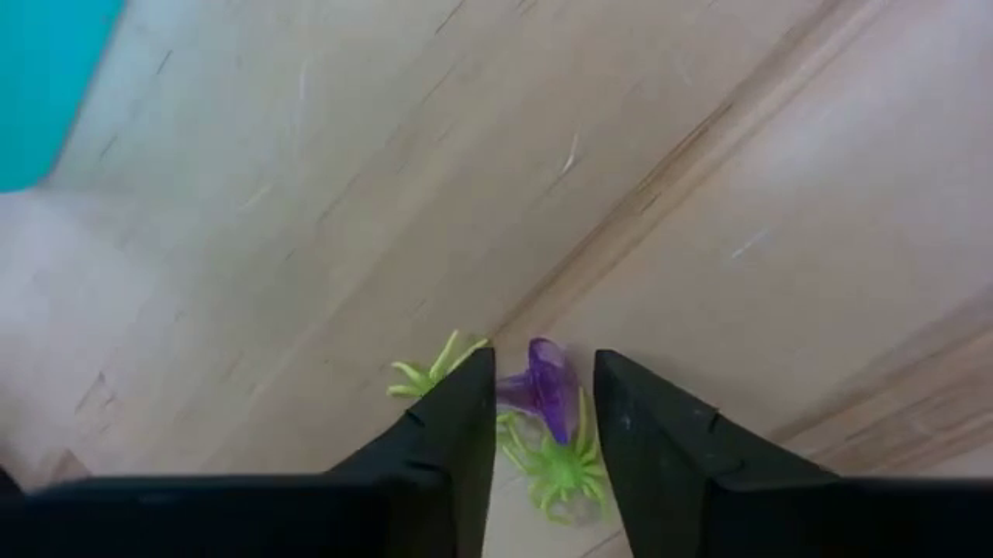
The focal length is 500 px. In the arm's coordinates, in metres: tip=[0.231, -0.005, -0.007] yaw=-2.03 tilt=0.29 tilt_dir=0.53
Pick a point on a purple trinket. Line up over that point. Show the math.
Purple trinket: pixel (543, 383)
Spot straight below the gripper: (549, 366)
Gap right in the picture ≈ 0.000 m
Gap up in the picture ≈ -0.004 m
Picture right, in the arm's axes = (cos(yaw), sin(yaw)) = (cos(-2.03), sin(-2.03)) = (-0.443, -0.896)
Picture up, in the arm's axes = (-sin(yaw), cos(yaw)) = (0.896, -0.443)
Move = gap right × picture right + gap up × picture up = 0.000 × (-0.443, -0.896) + (-0.004) × (0.896, -0.443) = (-0.004, 0.002) m
Target = tip + move = (0.231, -0.005) + (-0.004, 0.002) = (0.227, -0.003) m
Length of the move = √((-0.004)² + 0.002²) = 0.004 m
Lined up already (within 0.02 m)? 0.004 < 0.02, so yes
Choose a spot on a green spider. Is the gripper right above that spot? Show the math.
Green spider: pixel (559, 470)
Spot straight below the gripper: (549, 366)
Gap right in the picture ≈ 0.002 m
Gap up in the picture ≈ -0.027 m
Picture right, in the arm's axes = (cos(yaw), sin(yaw)) = (cos(-2.03), sin(-2.03)) = (-0.443, -0.896)
Picture up, in the arm's axes = (-sin(yaw), cos(yaw)) = (0.896, -0.443)
Move = gap right × picture right + gap up × picture up = 0.002 × (-0.443, -0.896) + (-0.027) × (0.896, -0.443) = (-0.025, 0.010) m
Target = tip + move = (0.231, -0.005) + (-0.025, 0.010) = (0.206, 0.005) m
Length of the move = √((-0.025)² + 0.010²) = 0.027 m
Lined up (within 0.02 m)? 0.027 ≥ 0.02, so no
